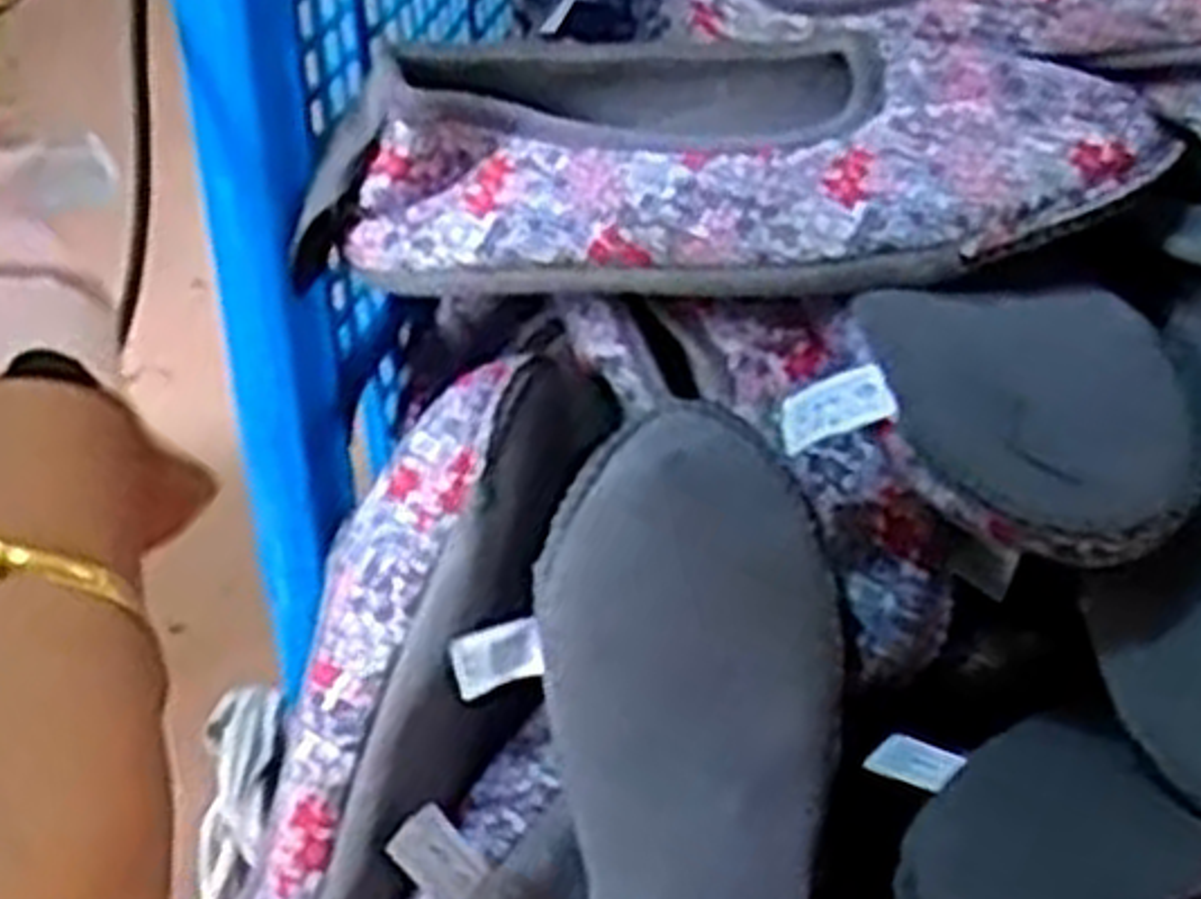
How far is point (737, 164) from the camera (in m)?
0.49
